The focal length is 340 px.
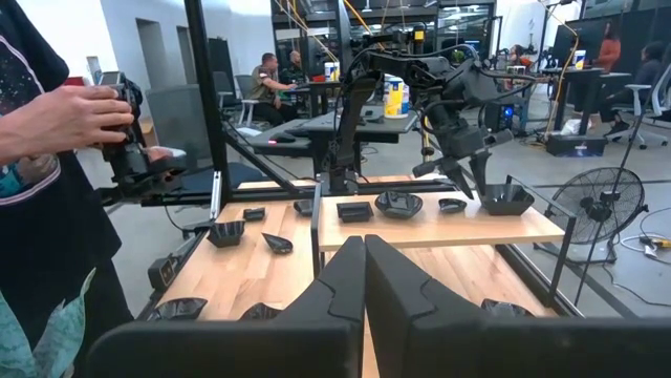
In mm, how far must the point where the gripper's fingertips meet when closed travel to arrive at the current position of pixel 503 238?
500

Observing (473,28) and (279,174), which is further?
(473,28)

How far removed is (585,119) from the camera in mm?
3898

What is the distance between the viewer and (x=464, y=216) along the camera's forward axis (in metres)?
0.600

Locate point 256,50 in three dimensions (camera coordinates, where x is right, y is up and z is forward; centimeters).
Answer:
(-114.8, 206.4, 501.8)

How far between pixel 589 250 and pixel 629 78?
8.827ft

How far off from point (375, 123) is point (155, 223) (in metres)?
2.071

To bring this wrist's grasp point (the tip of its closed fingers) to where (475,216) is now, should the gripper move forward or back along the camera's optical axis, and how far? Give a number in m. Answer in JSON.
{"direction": "forward", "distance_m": 0.489}

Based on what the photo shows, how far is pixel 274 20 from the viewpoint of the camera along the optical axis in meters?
4.870

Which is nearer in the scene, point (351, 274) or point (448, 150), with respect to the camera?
point (351, 274)

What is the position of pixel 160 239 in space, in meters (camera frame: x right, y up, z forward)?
(-1.222, -0.343, 2.398)

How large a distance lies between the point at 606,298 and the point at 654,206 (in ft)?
4.666

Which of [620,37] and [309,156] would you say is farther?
[620,37]

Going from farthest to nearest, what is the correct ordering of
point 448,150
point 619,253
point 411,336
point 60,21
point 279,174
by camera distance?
1. point 60,21
2. point 619,253
3. point 279,174
4. point 448,150
5. point 411,336

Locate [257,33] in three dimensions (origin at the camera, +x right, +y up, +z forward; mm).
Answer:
(-1115, 2291, 4935)

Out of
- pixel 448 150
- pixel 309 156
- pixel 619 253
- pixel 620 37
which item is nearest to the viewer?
pixel 448 150

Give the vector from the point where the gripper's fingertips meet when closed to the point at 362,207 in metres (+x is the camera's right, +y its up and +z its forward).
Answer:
(0.040, -0.011, 0.510)

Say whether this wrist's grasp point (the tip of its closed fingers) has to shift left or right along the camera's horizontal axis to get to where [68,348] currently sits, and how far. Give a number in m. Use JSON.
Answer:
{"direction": "left", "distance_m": 0.272}

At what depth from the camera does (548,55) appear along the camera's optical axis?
13.708 ft

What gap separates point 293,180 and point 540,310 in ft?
2.671

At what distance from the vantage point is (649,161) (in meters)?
3.544

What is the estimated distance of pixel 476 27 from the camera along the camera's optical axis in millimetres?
4497

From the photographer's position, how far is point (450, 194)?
699mm

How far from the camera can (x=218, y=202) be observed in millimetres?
1010

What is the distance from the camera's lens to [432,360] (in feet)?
0.176

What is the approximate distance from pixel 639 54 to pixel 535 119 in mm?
1245

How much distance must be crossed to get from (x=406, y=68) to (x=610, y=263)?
2235 mm
